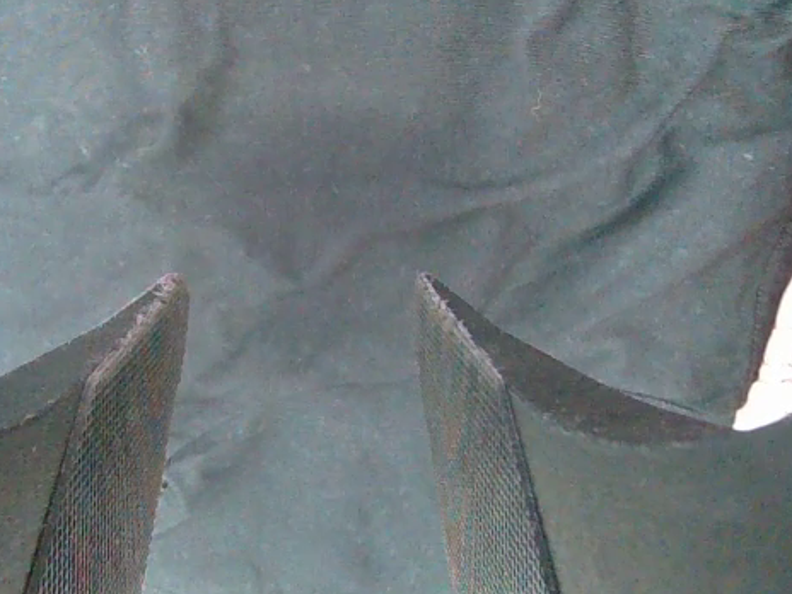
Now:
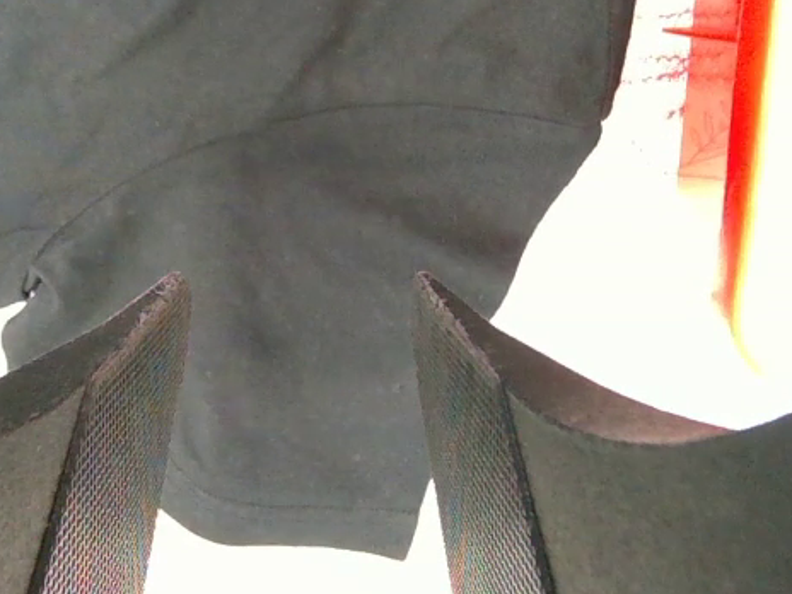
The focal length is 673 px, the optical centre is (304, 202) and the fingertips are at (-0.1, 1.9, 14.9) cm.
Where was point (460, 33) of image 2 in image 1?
[605, 320]
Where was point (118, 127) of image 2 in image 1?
[261, 355]
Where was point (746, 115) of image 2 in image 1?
out of view
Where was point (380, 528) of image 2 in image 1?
out of view
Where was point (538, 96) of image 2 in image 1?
[676, 383]
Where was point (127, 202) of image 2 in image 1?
[259, 422]
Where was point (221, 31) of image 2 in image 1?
[374, 289]
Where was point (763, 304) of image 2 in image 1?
out of view
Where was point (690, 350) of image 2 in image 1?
out of view
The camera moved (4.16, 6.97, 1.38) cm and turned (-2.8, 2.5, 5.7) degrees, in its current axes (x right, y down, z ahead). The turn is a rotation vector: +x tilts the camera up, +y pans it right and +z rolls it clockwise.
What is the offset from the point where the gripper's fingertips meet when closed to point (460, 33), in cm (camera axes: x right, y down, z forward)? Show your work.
Same point in image 1: (605, 320)
Lens distortion: small
Without the rotation = (605, 320) rotated by (2.8, -2.5, -5.7) degrees = (577, 256)
Shift in y = 256 - 33 = 223 px
Pixels from centre = 256 - 202 = 54 px
Depth = (focal length * move down - pixels from centre * move ahead) / shift = (673 * 6.97 - 54 * 1.38) / 223 = (4690.81 - 74.52) / 223 = 4616.29 / 223 = 20.7 cm
Right of the camera = (x - centre x) * depth / focal length = (460 - 304) * 20.7 / 673 = 4.8 cm
Down from the camera = (y - centre y) * depth / focal length = (33 - 202) * 20.7 / 673 = -5.2 cm
From the fingertips = (right, down, depth) - fingertips = (4.8, -5.2, 20.7) - (-0.1, 1.9, 14.9) = (4.9, -7.1, 5.8) cm
Between the fingers? no
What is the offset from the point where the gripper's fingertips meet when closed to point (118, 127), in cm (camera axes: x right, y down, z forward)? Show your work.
Same point in image 1: (261, 355)
Lens distortion: small
Without the rotation = (261, 355) rotated by (2.8, -2.5, -5.7) degrees = (246, 326)
Shift in y = 326 - 127 = 199 px
Pixels from centre = 326 - 202 = 124 px
Depth = (focal length * move down - pixels from centre * move ahead) / shift = (673 * 6.97 - 124 * 1.38) / 199 = (4690.81 - 171.12) / 199 = 4519.69 / 199 = 22.7 cm
Right of the camera = (x - centre x) * depth / focal length = (118 - 304) * 22.7 / 673 = -6.3 cm
Down from the camera = (y - centre y) * depth / focal length = (127 - 202) * 22.7 / 673 = -2.5 cm
From the fingertips = (right, down, depth) - fingertips = (-6.3, -2.5, 22.7) - (-0.1, 1.9, 14.9) = (-6.2, -4.4, 7.8) cm
Between the fingers? no
